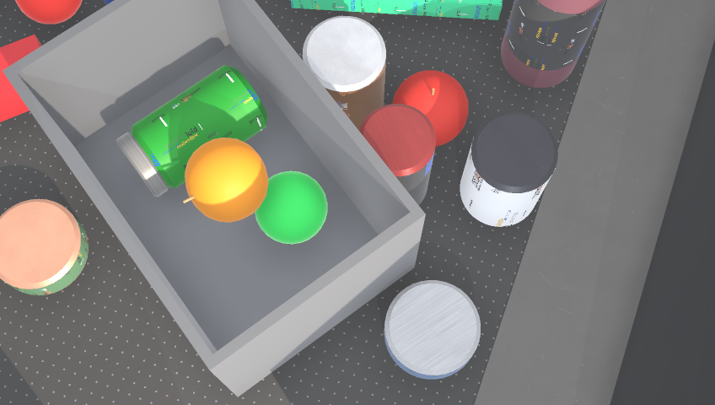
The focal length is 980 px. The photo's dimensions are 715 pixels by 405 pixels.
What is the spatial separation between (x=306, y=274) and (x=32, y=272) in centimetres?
24.6

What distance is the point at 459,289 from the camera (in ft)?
2.858

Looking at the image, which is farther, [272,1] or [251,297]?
[272,1]

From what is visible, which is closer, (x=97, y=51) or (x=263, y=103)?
(x=97, y=51)

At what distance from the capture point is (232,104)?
88.5cm

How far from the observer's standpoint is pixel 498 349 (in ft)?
5.132

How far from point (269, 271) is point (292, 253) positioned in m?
0.027

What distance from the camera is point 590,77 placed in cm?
170.9

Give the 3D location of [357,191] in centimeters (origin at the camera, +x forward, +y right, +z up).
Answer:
(87.7, 0.0, 0.9)

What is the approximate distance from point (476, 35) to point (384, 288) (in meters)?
0.279

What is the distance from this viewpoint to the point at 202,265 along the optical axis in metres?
0.909

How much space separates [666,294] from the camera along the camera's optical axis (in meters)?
1.414

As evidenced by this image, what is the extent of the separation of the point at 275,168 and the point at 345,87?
5.18 inches

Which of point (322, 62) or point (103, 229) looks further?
point (103, 229)

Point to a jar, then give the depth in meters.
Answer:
[192,126], 0.878 meters

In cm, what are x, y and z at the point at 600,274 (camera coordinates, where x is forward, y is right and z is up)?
(160.1, 39.9, -11.8)

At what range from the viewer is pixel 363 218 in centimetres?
92.2

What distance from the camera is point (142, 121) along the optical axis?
2.913 ft
